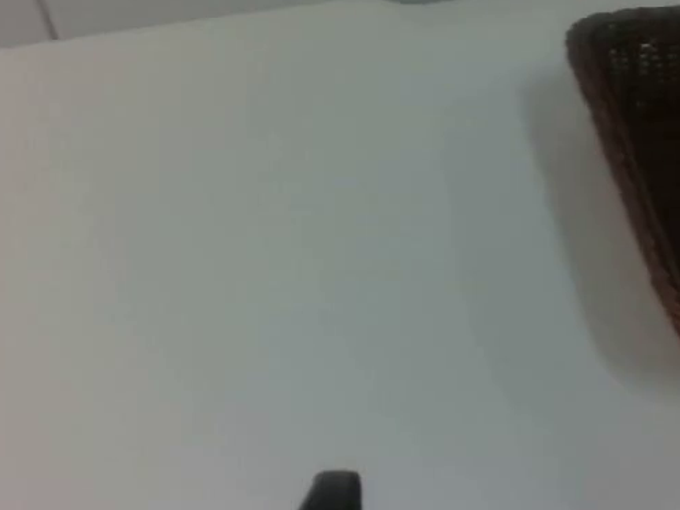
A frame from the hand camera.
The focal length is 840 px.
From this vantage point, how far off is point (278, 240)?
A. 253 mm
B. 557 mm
B. 557 mm
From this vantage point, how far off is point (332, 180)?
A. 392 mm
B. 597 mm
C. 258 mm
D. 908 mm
B. 597 mm
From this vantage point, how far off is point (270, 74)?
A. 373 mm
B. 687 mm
B. 687 mm
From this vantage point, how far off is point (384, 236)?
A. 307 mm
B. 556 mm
B. 556 mm
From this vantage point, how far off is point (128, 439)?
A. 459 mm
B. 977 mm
A. 459 mm
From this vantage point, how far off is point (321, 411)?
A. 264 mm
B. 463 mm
B. 463 mm
